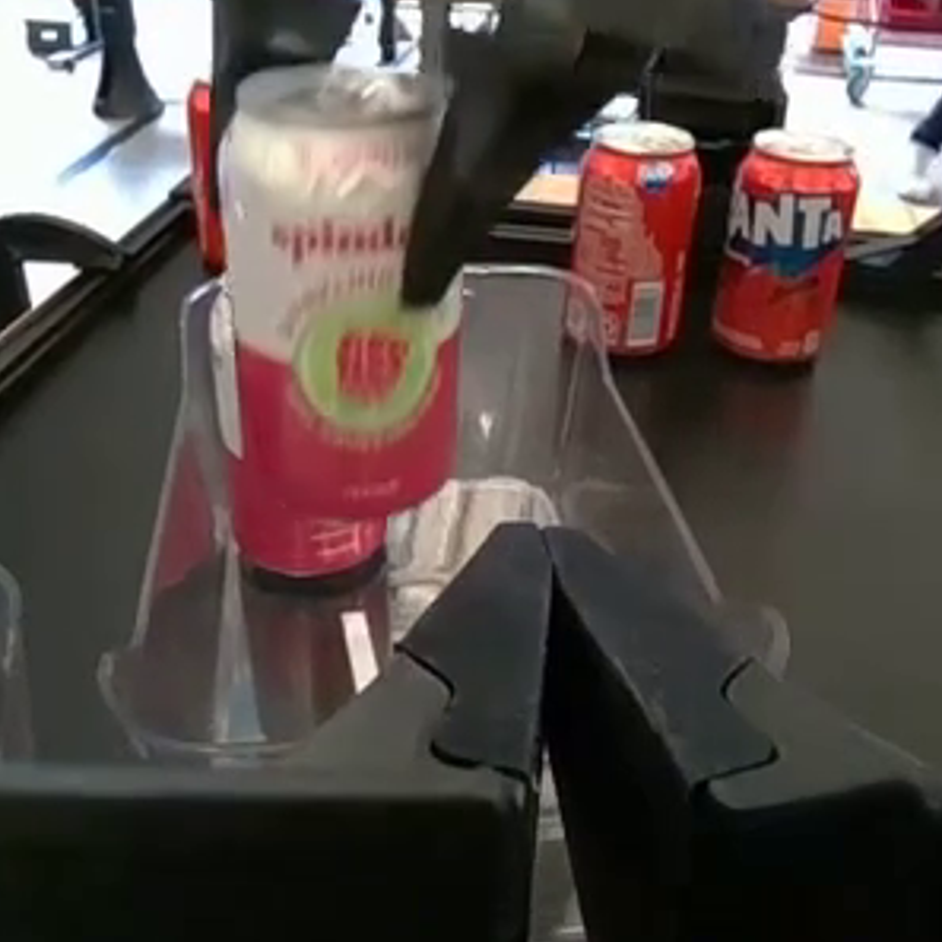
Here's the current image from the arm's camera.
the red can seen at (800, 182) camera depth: 54 cm
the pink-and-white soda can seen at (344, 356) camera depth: 29 cm
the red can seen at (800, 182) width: 6 cm
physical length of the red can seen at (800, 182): 13 cm
